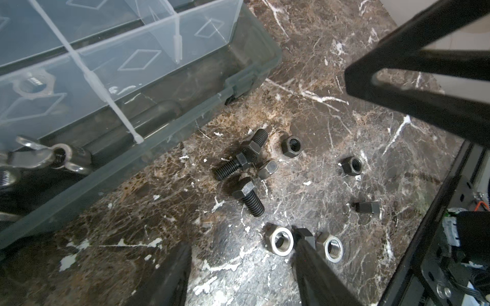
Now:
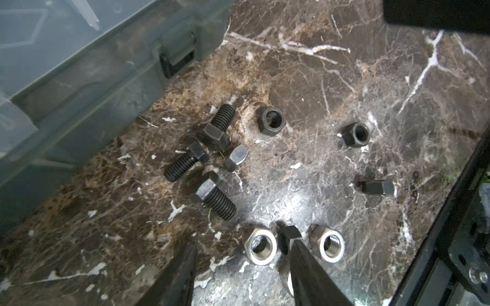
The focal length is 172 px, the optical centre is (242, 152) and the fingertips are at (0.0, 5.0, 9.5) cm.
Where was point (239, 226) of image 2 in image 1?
[264, 224]
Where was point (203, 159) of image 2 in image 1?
[244, 166]
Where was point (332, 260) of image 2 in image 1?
[334, 260]
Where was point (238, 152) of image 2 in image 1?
[271, 164]
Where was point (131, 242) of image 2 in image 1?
[182, 224]
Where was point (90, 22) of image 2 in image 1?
[177, 59]
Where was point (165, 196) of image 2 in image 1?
[211, 191]
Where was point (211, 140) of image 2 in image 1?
[253, 153]
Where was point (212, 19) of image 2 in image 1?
[265, 73]
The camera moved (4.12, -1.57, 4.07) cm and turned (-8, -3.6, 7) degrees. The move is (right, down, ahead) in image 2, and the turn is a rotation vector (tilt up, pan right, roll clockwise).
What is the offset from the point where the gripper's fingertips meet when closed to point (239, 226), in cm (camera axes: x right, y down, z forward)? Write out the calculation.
Match in image 1: (264, 224)
Lens distortion: small
Corrected for the turn = (264, 224) rotated by (8, 3.6, -7) degrees = (281, 194)
Disparity in x = 281 - 239 = 42 px
Pixels from centre = 281 - 242 = 39 px
Depth = (focal length * move right - pixels from centre * move ahead) / disparity = (172 * 4.12 - 39 * 4.07) / 42 = (708.64 - 158.73) / 42 = 549.91 / 42 = 13.1 cm
Right of the camera: about -0.2 cm
Down from the camera: about 5.3 cm
From the fingertips = (right, down, depth) - fingertips = (-0.2, 5.3, 13.1) - (0.0, 5.0, 9.5) = (-0.2, 0.3, 3.6) cm
If I closed now, would that point be between the fingertips? no
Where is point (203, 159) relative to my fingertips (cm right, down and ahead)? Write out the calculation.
Match in image 1: (244, 166)
Lens distortion: small
Corrected for the turn = (244, 166) rotated by (8, 3.6, -7) degrees = (255, 141)
Disparity in x = 255 - 203 = 52 px
Pixels from centre = 255 - 242 = 13 px
Depth = (focal length * move right - pixels from centre * move ahead) / disparity = (172 * 4.12 - 13 * 4.07) / 52 = (708.64 - 52.91) / 52 = 655.73 / 52 = 12.6 cm
Right of the camera = (x - centre x) * depth / focal length = (203 - 242) * 12.6 / 172 = -2.9 cm
Down from the camera = (y - centre y) * depth / focal length = (159 - 152) * 12.6 / 172 = 0.5 cm
From the fingertips = (right, down, depth) - fingertips = (-2.9, 0.5, 12.6) - (0.0, 5.0, 9.5) = (-2.9, -4.5, 3.1) cm
If I closed now, would that point be between the fingertips? no
